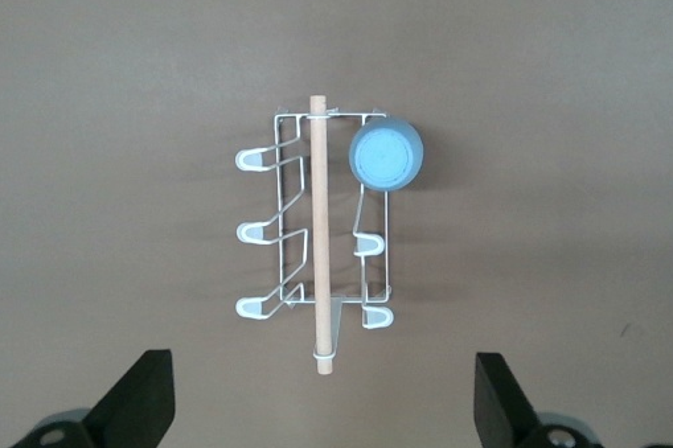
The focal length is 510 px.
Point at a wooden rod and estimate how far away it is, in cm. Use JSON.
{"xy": [319, 235], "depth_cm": 44.8}
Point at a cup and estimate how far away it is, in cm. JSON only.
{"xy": [386, 155], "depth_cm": 45.0}
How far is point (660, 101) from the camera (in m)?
0.593
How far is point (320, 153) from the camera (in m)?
0.439
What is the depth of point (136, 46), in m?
0.603
